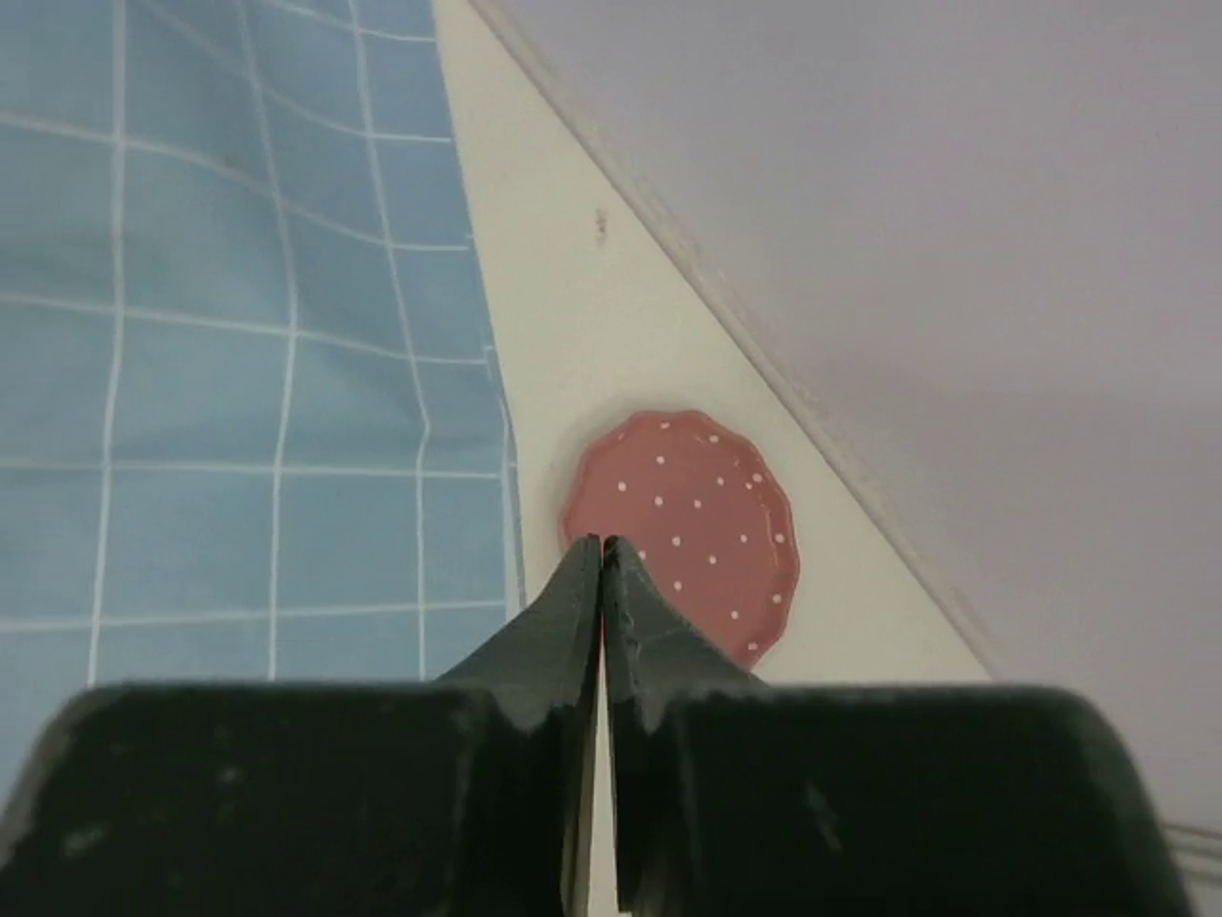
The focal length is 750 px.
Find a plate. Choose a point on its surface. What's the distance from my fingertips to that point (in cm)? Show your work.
Where the fingertips would meet: pixel (601, 545), depth ≈ 14.9 cm
Plate: pixel (684, 522), depth ≈ 53.8 cm
Ahead = object depth - fingertip depth = 53.8 - 14.9 = 38.9 cm
Right of the fingertips ≈ 5.5 cm
Down from the fingertips ≈ 2.7 cm
Distance = √(ahead² + right² + down²) = √(38.9² + 5.5² + 2.7²) = 39.4 cm
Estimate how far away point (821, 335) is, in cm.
55.6
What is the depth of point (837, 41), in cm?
41.8
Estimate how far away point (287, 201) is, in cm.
46.3
